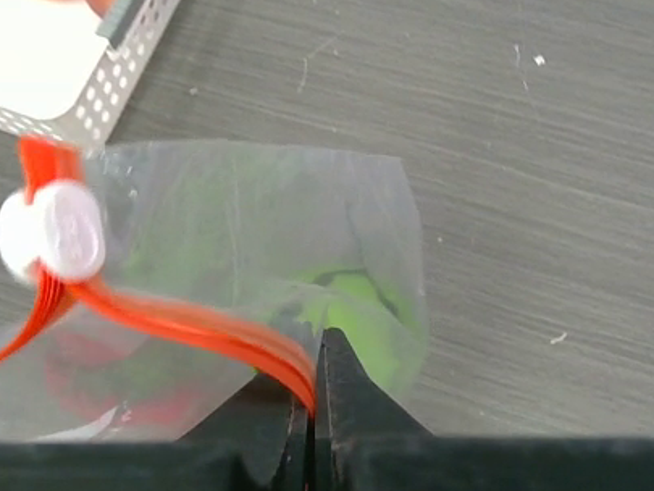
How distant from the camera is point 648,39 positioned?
1.584 ft

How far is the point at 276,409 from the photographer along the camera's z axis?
93mm

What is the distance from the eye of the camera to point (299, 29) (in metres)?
0.497

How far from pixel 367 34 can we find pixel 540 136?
0.152 meters

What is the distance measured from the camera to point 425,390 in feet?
1.344

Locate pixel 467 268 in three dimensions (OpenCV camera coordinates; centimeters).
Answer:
(9.6, 1.6, 43.3)

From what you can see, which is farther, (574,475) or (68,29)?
(68,29)

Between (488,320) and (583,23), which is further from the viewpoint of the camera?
(583,23)

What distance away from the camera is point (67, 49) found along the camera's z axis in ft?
1.624

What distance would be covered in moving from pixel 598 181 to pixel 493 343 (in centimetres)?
14.0

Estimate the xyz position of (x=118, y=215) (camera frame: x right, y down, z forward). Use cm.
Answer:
(-14.7, -2.1, 44.6)

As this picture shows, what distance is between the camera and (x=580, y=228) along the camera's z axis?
439 millimetres

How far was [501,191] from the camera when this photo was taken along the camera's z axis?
45.0 centimetres

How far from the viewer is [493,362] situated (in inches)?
16.29

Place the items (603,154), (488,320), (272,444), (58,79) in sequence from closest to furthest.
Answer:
1. (272,444)
2. (488,320)
3. (603,154)
4. (58,79)

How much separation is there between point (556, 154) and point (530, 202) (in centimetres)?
4.3

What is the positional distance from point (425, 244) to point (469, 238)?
0.031 m

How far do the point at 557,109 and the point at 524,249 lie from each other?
11.3cm

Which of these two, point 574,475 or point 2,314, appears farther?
point 2,314

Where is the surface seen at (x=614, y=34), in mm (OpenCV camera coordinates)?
(219, -160, 485)

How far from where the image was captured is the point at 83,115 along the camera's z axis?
0.417 m

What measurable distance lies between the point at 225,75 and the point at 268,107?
0.146 ft

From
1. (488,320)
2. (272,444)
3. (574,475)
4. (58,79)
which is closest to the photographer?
(574,475)
